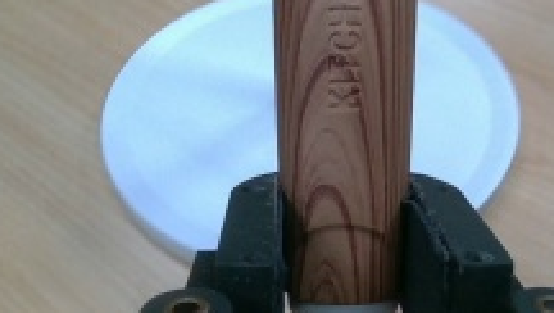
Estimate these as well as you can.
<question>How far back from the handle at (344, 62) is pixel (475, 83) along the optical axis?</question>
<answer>19 cm.</answer>
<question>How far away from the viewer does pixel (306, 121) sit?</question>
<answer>9 cm.</answer>
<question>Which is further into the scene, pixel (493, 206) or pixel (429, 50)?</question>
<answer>Pixel (429, 50).</answer>
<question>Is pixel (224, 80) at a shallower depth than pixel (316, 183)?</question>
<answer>No.</answer>
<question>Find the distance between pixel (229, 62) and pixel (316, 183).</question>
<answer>23 cm.</answer>
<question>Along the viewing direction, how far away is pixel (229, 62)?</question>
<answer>31 cm.</answer>
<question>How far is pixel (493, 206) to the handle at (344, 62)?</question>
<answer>18 cm.</answer>
